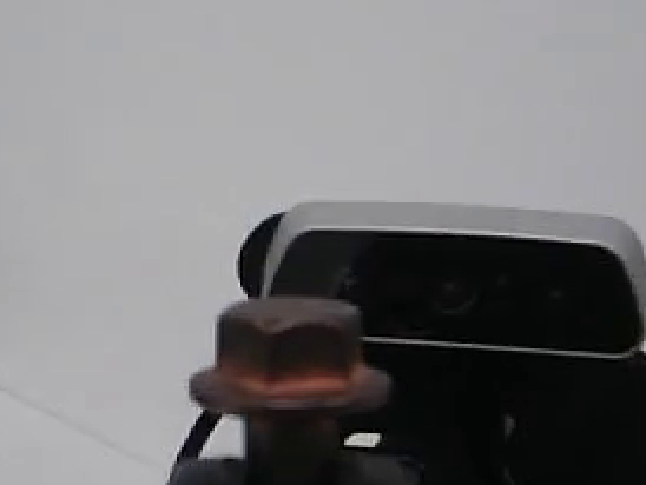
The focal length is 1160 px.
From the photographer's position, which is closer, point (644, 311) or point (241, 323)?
point (241, 323)

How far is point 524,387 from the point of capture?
244 millimetres

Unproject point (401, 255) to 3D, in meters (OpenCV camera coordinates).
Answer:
(0.015, 0.002, 0.222)

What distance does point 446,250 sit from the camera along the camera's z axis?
220mm

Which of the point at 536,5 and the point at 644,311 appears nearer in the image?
the point at 644,311

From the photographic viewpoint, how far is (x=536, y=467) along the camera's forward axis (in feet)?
0.81

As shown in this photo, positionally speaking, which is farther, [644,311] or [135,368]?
[135,368]

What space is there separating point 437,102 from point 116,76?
0.24 m

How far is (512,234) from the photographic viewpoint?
216mm

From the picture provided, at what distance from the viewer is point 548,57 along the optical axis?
0.78 m

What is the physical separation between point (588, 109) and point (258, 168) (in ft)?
0.76

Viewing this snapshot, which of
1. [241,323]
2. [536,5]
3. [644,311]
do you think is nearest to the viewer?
[241,323]

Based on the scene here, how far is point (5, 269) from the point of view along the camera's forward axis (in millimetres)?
896

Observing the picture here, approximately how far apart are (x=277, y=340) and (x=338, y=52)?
71.3 centimetres

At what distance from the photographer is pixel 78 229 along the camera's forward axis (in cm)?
87.7

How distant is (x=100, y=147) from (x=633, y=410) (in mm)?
672

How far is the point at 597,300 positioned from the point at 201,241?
2.120 ft

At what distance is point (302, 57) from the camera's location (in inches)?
32.37

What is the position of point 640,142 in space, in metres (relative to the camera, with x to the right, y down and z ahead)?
(0.205, -0.065, 0.764)

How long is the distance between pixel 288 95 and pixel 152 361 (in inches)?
8.78

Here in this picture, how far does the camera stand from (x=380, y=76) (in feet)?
2.65

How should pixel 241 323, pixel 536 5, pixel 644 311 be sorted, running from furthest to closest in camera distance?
pixel 536 5 → pixel 644 311 → pixel 241 323

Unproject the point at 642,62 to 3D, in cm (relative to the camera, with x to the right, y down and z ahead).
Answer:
(20.6, -11.7, 76.1)
